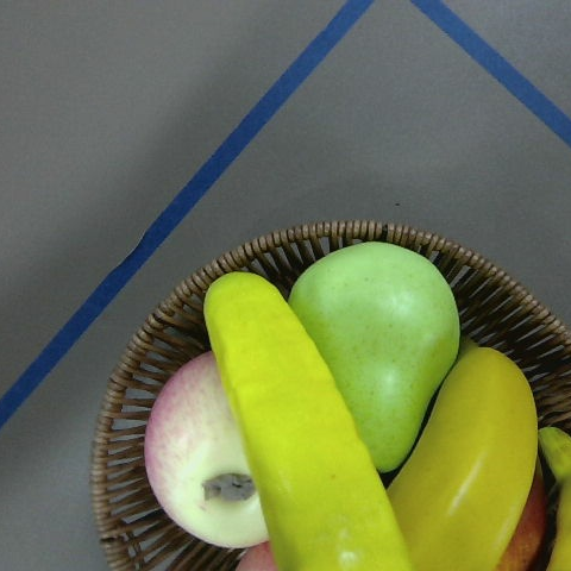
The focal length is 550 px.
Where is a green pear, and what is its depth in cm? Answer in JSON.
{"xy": [376, 306], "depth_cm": 20.6}
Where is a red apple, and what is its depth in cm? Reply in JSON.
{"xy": [196, 466], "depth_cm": 20.8}
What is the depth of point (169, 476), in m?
0.211
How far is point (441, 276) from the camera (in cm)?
22.8
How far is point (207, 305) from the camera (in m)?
0.216
